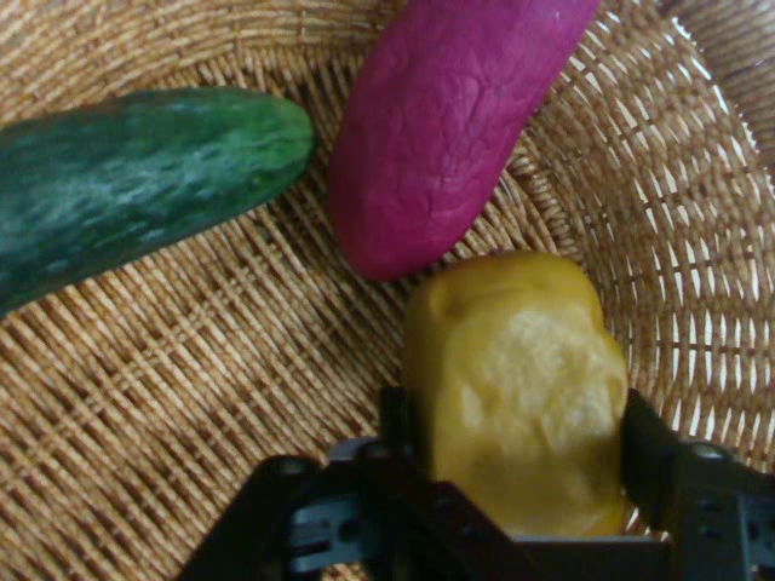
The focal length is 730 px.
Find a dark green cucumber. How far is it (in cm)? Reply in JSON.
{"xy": [135, 183], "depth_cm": 16.8}
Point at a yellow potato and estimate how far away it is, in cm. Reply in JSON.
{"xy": [521, 364], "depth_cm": 16.5}
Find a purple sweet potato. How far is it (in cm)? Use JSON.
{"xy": [448, 120], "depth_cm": 17.8}
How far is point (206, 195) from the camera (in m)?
0.179
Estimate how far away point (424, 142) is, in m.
0.180
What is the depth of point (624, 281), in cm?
23.0
